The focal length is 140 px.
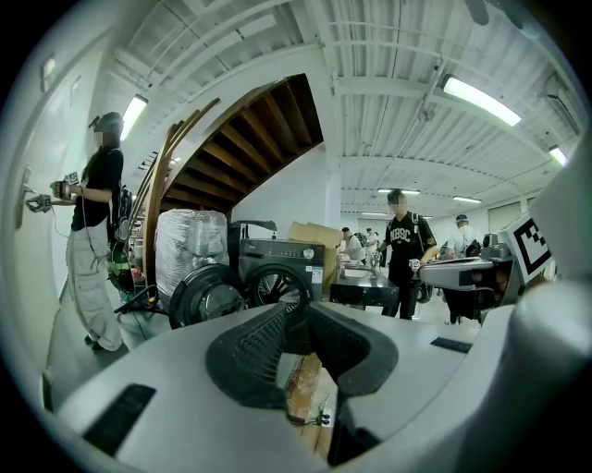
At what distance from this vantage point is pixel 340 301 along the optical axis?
944 millimetres

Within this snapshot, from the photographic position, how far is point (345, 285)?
0.947 metres

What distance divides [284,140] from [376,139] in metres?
1.553

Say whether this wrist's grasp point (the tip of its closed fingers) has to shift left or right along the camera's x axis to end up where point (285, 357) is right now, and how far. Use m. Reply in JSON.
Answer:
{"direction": "left", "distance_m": 0.095}

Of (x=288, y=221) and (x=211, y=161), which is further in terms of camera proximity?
(x=288, y=221)

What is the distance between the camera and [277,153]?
190.9cm

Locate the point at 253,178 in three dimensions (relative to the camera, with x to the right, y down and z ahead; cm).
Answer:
(-70.4, -92.3, 211.8)

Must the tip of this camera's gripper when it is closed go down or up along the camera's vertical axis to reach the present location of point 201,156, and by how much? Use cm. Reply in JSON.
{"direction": "up", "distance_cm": 98.6}

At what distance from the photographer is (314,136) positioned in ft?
6.555

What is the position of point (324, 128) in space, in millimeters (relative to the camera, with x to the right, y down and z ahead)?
(356, -1423, 1578)

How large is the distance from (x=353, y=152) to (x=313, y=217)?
1632mm

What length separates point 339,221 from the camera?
2839 millimetres

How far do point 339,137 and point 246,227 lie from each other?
2.077 meters

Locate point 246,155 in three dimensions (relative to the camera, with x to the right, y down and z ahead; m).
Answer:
(-0.672, -1.058, 1.640)

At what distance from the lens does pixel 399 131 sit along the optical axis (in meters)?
1.571

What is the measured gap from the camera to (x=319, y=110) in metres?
1.272

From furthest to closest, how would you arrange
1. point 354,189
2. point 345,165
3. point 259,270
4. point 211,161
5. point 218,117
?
point 354,189
point 345,165
point 211,161
point 218,117
point 259,270

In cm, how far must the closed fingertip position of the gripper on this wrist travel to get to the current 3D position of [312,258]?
75.2

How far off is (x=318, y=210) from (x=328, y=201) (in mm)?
342

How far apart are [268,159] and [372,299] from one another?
2.217m

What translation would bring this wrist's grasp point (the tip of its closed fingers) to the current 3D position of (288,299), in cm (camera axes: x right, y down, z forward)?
(-9.9, 58.0, 119.0)

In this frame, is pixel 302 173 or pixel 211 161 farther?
pixel 302 173

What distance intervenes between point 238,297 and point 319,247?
0.577 metres

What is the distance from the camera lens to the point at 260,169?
206.3 centimetres

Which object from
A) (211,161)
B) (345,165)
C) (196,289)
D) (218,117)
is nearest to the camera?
(196,289)

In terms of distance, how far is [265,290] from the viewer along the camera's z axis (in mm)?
1314

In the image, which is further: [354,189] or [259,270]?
[354,189]
